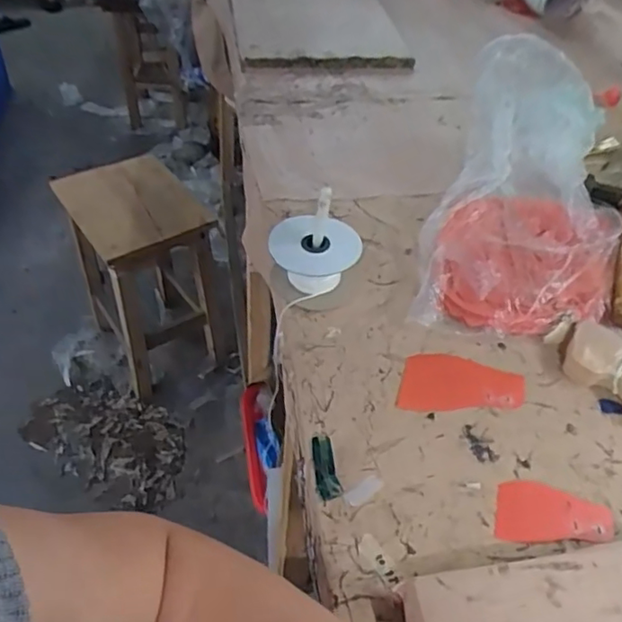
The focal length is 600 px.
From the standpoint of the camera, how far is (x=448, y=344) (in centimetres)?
57.8

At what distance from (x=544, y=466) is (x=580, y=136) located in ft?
1.327

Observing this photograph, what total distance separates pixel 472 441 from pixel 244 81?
2.253 ft

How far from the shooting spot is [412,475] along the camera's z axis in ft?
1.567

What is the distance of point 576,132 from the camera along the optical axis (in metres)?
0.692

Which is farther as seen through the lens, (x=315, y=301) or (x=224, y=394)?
(x=224, y=394)

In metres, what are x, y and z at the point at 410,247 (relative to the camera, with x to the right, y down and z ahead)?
(0.112, -0.071, 0.674)

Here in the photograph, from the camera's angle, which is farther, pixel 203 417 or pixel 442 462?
pixel 203 417

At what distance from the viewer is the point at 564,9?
121.6 centimetres

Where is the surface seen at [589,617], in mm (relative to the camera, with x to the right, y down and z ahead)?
(179, 198, 386)

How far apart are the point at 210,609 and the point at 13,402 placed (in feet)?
3.849

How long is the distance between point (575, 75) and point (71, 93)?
7.215ft

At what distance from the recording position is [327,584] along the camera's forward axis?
42.4 cm

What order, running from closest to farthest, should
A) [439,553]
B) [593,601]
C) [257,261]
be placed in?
[593,601], [439,553], [257,261]

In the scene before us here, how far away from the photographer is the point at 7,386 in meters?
1.393

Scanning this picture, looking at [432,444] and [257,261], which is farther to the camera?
[257,261]

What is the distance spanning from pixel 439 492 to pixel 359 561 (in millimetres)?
86

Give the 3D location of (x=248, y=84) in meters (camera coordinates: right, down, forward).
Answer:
(-0.097, -0.351, 0.927)

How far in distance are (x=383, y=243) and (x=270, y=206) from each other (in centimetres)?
14.2

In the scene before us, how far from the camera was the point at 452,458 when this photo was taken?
492 mm

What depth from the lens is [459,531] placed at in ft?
1.469

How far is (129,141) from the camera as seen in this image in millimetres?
2165

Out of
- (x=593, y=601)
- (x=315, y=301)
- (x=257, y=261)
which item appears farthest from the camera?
(x=257, y=261)
